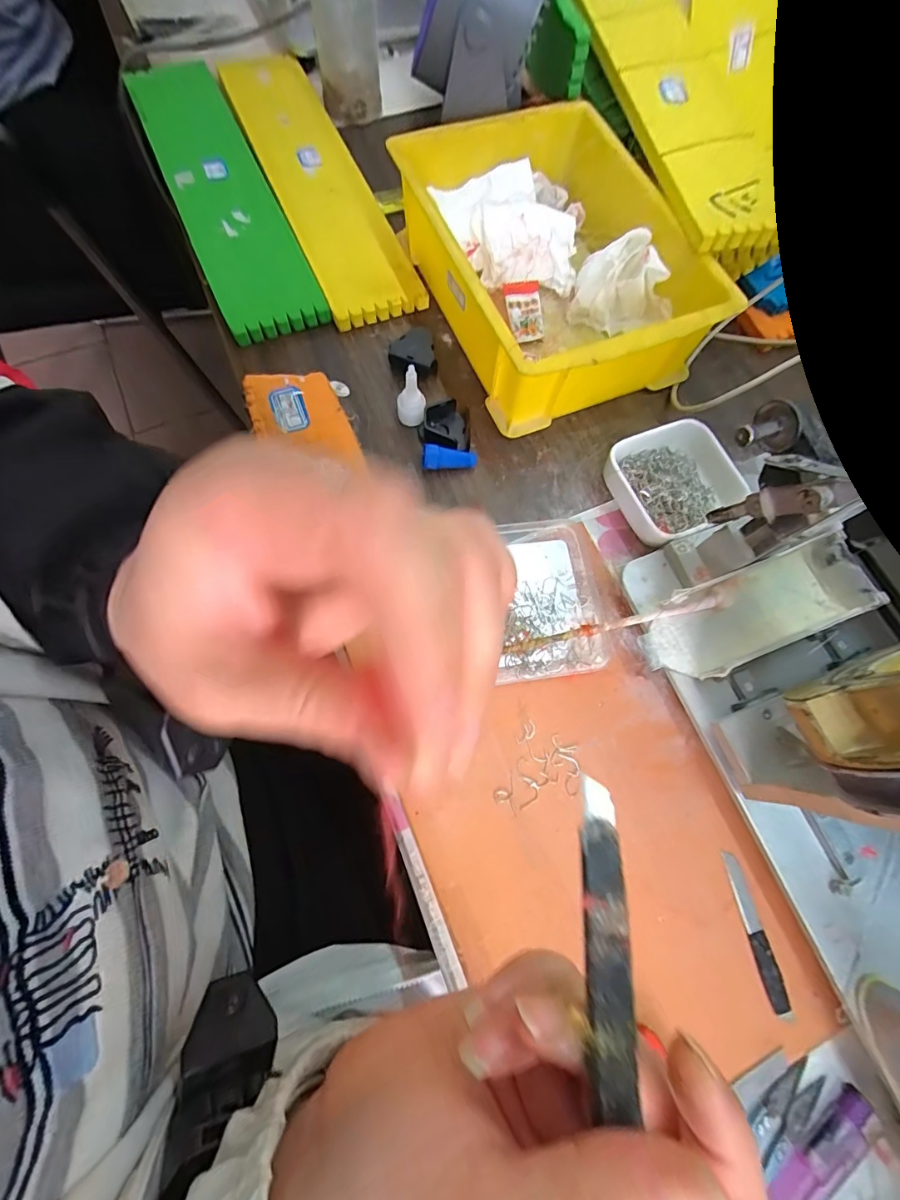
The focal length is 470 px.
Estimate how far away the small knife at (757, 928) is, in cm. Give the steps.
Edge pixels: (726, 851), (784, 1018)
Physical size across the line of sight ≈ 9.9 cm
Apparent size = √((784 - 726)² + (1018 - 851)²) = 177 px
Distance = focal length · physical size / apparent size = 470 · 9.9 / 177 = 26.3 cm
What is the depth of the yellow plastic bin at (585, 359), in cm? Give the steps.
Edge pixels: (494, 115), (635, 391)
Physical size across the line of sight ≈ 24.5 cm
Apparent size = √((635 - 494)² + (391 - 115)²) = 310 px
Distance = focal length · physical size / apparent size = 470 · 24.5 / 310 = 37.1 cm
